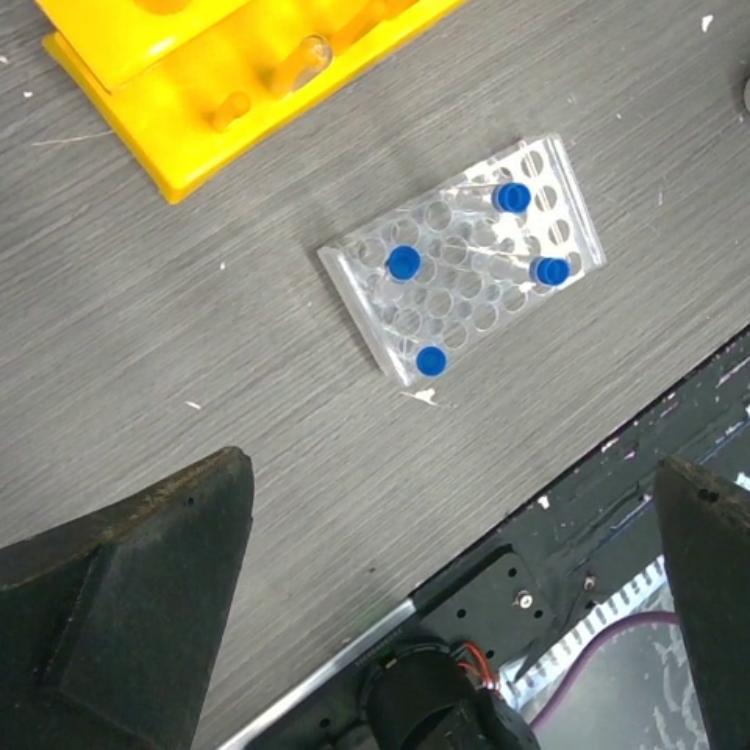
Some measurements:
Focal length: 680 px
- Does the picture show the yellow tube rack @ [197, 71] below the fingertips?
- no
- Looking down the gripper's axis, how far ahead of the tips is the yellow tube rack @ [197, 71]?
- around 202 mm
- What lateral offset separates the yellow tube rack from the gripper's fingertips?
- 110 mm to the left
